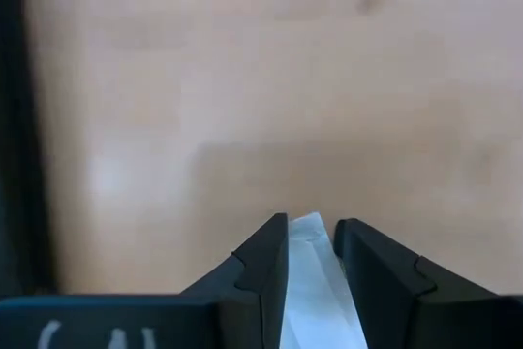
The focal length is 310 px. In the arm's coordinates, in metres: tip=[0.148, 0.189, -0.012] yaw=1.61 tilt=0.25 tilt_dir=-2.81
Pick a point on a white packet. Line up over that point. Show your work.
White packet: pixel (312, 281)
Going straight down, the gripper lands at: (320, 231)
Error right in the image: about -0.003 m
Error up in the image: about -0.017 m
Image right, in the arm's axes = (cos(yaw), sin(yaw)) = (cos(1.61), sin(1.61)) = (-0.039, 0.999)
Image up, in the arm's axes = (-sin(yaw), cos(yaw)) = (-0.999, -0.039)
Move = error right * image right + error up * image up = -0.003 * (-0.039, 0.999) + (-0.017) * (-0.999, -0.039) = (0.017, -0.002) m
Goal = tip + move = (0.148, 0.189) + (0.017, -0.002) = (0.165, 0.187) m
Length of the move = sqrt(0.017^2 + (-0.002)^2) = 0.017 m
Already lined up (within 0.02 m)? 0.017 < 0.02, so yes
